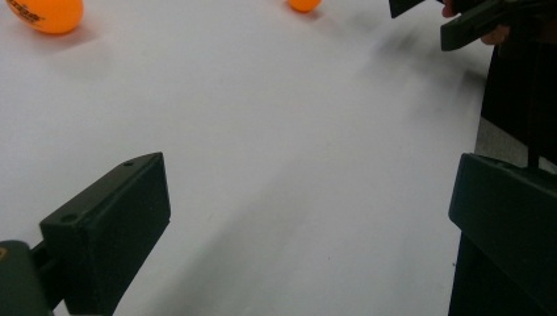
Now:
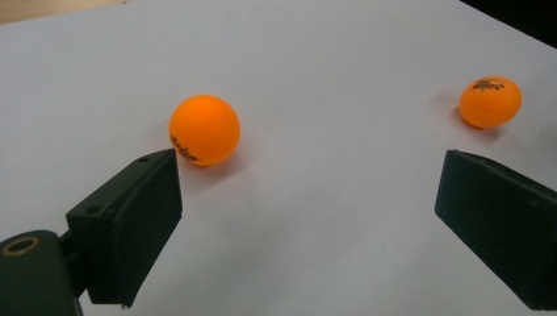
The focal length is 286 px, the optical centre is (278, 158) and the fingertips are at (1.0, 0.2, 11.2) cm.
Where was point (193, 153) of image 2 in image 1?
[34, 11]
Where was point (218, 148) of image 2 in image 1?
[64, 12]
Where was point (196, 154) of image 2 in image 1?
[38, 12]
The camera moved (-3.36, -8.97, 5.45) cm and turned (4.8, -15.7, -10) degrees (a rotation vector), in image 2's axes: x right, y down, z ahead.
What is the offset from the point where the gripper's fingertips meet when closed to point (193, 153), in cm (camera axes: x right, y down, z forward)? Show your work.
In image 1: (34, 11)
Lens distortion: small
With the camera's turn undone = (34, 11) rotated by (-4.8, 15.7, 10) degrees = (172, 33)
Shift in y = 33 - 153 = -120 px
Pixels from centre = 33 - 158 = -125 px
Depth = (focal length × move down - pixels from centre × move ahead) / shift = (286 × (-8.97) - (-125) × 5.45) / (-120) = (-2565.42 - (-681.25)) / (-120) = -1884.17 / (-120) = 15.7 cm
Right of the camera = (x - centre x) × depth / focal length = (193 - 278) × 15.7 / 286 = -4.7 cm
Down from the camera = (y - centre y) × depth / focal length = (153 - 158) × 15.7 / 286 = -0.3 cm
Offset = (right, down, depth) - fingertips = (-4.7, -0.3, 15.7) - (1.0, 0.2, 11.2) = (-5.7, -0.5, 4.5) cm
If I closed now, would that point be between the fingertips? no
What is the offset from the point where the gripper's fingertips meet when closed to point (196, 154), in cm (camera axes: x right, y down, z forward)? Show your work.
In image 1: (38, 12)
Lens distortion: small
With the camera's turn undone = (38, 12) rotated by (-4.8, 15.7, 10) degrees = (175, 34)
Shift in y = 34 - 154 = -120 px
Pixels from centre = 34 - 158 = -124 px
Depth = (focal length × move down - pixels from centre × move ahead) / shift = (286 × (-8.97) - (-124) × 5.45) / (-120) = (-2565.42 - (-675.8)) / (-120) = -1889.62 / (-120) = 15.7 cm
Right of the camera = (x - centre x) × depth / focal length = (196 - 278) × 15.7 / 286 = -4.5 cm
Down from the camera = (y - centre y) × depth / focal length = (154 - 158) × 15.7 / 286 = -0.2 cm
Offset = (right, down, depth) - fingertips = (-4.5, -0.2, 15.7) - (1.0, 0.2, 11.2) = (-5.5, -0.4, 4.5) cm
If I closed now, would that point be between the fingertips? no
